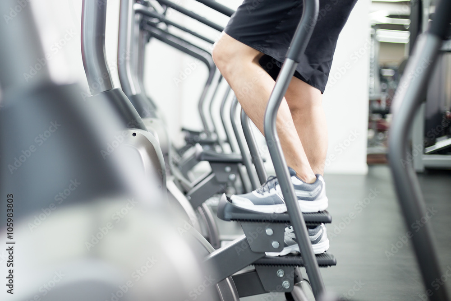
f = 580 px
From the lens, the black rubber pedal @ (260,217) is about 1728 mm away.
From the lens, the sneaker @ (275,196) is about 1744 mm away.
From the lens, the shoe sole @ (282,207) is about 1730 mm away.
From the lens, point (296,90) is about 2010 mm away.
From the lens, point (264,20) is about 1741 mm away.
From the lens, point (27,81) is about 1463 mm away.
